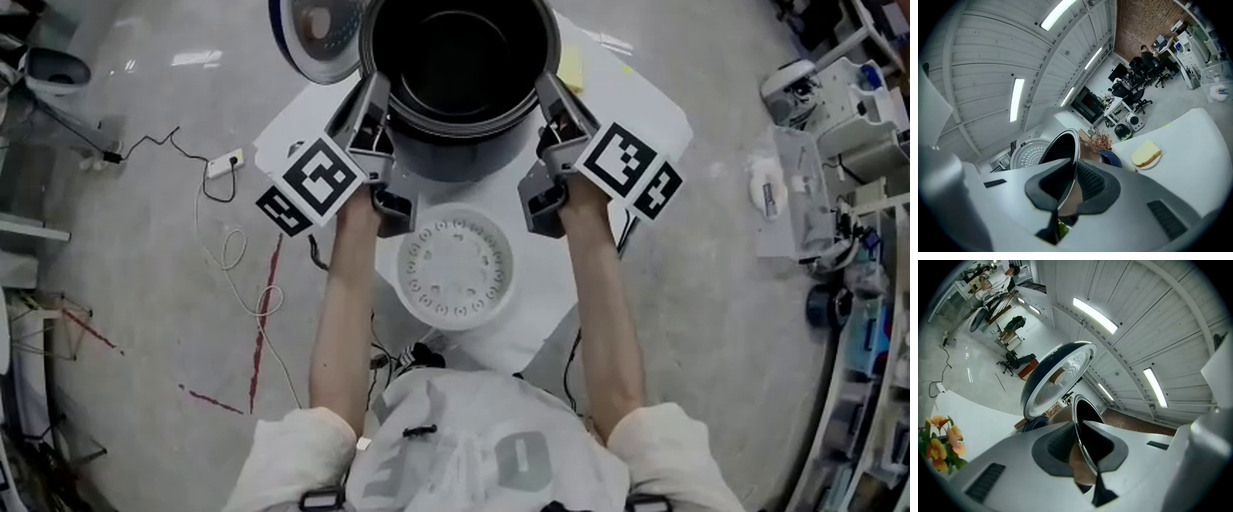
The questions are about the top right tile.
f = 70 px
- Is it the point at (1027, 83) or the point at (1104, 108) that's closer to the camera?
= point at (1027, 83)
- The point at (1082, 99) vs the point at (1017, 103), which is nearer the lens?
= point at (1017, 103)
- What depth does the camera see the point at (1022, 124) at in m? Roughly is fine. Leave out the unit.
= 2.8
